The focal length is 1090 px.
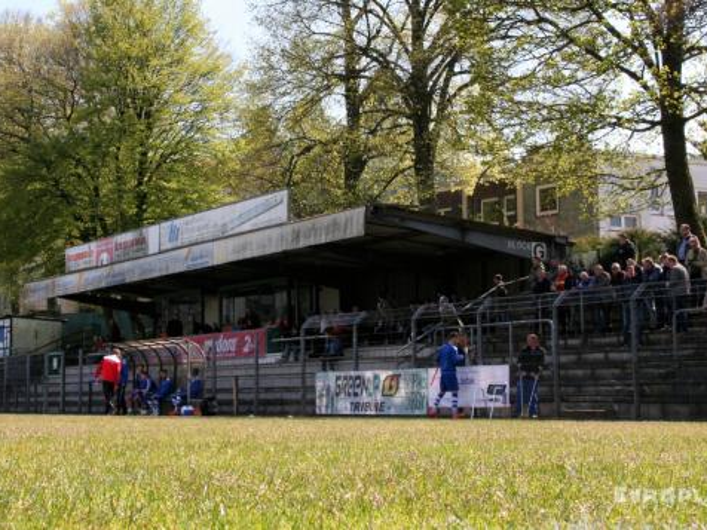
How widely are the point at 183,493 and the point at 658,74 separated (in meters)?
23.3

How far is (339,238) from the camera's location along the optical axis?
2822 centimetres

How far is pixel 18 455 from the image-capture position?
30.0 feet

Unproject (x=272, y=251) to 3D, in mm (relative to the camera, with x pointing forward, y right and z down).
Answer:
(30649, -2278, -376)

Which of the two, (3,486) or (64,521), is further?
(3,486)

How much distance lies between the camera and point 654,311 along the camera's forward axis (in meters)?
21.8

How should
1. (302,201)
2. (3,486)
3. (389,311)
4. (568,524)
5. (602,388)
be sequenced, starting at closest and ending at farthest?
(568,524)
(3,486)
(602,388)
(389,311)
(302,201)

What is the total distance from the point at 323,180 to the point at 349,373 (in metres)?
14.1

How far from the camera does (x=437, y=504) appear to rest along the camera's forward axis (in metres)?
5.23

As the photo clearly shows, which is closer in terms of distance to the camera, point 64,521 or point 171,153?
point 64,521

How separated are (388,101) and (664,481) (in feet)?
107

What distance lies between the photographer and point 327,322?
29.4m

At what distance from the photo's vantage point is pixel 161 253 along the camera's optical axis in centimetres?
3573

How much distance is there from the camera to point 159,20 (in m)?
44.4

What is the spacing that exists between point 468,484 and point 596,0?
23803 millimetres

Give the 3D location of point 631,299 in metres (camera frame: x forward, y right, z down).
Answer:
(21.25, 5.38, 0.66)

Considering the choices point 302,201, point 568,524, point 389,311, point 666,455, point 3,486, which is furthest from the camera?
point 302,201

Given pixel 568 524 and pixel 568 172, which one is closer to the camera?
pixel 568 524

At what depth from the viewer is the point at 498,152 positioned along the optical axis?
30.2 m

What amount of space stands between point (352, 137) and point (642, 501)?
32594 mm

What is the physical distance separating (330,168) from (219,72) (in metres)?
9.84

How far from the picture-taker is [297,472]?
7.09 metres

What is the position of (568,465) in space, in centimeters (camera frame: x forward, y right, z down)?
(753, 147, 137)
